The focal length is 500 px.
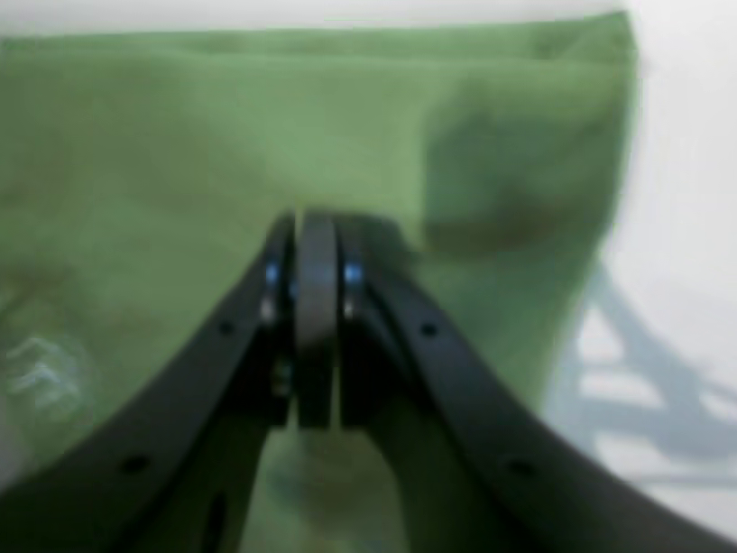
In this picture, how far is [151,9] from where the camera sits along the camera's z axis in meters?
0.170

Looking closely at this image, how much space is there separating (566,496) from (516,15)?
4.82 inches

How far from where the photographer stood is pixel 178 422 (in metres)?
0.061

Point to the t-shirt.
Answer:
(251, 134)

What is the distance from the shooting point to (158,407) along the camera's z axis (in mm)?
64

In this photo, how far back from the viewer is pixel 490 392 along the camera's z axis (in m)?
0.071

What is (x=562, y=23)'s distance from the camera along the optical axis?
130mm

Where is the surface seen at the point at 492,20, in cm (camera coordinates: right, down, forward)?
(3.2, -6.8, 13.6)

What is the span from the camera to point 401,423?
3.11 inches

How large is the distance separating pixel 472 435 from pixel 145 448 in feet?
0.131

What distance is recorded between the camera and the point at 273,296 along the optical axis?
0.293 feet

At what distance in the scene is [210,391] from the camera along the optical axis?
0.067m

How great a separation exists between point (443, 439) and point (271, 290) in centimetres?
4.2

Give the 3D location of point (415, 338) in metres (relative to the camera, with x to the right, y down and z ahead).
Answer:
(0.007, 0.010, 0.080)
